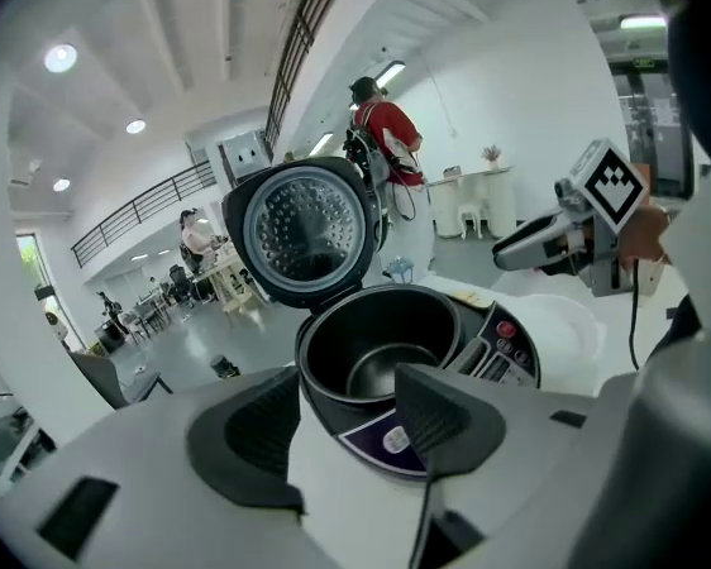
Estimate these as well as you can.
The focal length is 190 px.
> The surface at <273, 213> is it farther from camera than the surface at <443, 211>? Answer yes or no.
no
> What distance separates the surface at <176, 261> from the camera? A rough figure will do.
4.0 metres
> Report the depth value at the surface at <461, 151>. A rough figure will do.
2.0 metres
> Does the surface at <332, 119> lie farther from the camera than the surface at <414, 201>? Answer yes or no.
yes
